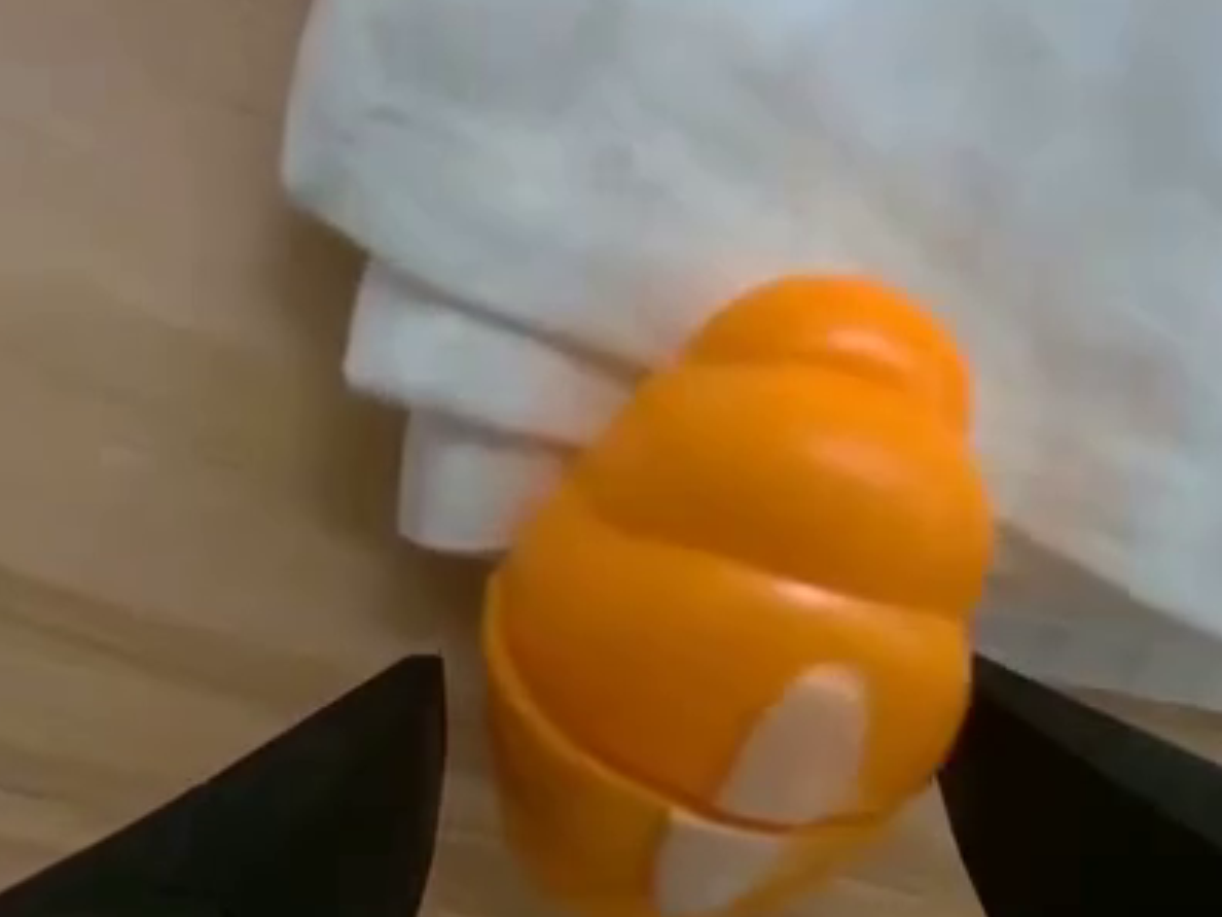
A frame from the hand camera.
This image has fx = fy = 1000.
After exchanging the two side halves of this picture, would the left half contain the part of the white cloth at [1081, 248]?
yes
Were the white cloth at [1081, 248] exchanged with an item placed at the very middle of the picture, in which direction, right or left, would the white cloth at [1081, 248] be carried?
left
